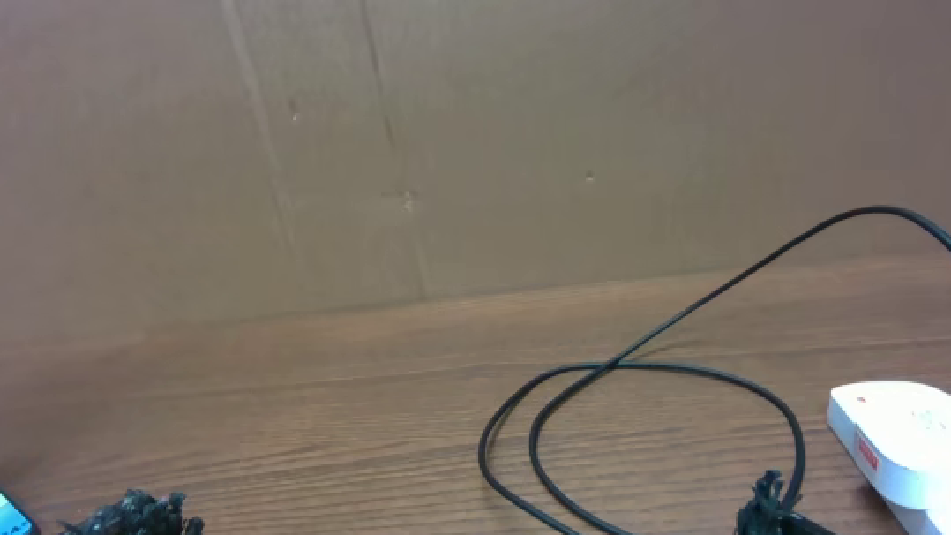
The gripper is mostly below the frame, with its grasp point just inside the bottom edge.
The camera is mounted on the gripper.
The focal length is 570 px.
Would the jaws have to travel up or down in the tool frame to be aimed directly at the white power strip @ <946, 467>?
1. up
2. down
2

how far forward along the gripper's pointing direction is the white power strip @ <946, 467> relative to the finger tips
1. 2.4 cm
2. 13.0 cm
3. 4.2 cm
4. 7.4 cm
2

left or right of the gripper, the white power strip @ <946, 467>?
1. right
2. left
1

